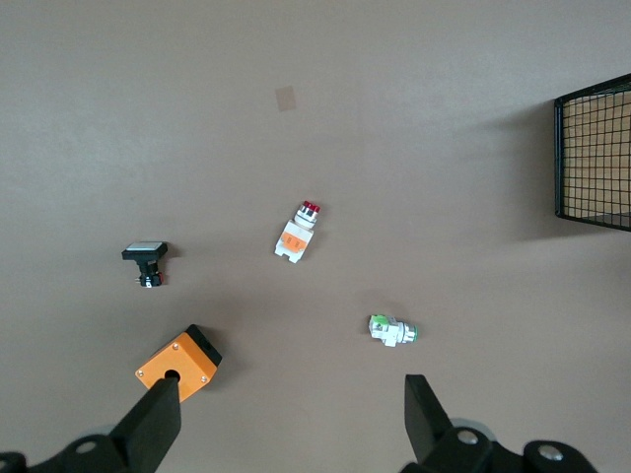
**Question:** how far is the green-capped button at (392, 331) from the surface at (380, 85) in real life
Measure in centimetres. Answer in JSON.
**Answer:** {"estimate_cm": 32.8}

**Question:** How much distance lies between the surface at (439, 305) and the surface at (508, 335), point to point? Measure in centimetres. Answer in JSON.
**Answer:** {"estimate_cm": 11.3}

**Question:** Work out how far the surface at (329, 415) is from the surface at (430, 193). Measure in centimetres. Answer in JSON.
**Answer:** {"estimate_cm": 36.5}

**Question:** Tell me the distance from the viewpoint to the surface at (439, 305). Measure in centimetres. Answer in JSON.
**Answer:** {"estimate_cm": 54.8}

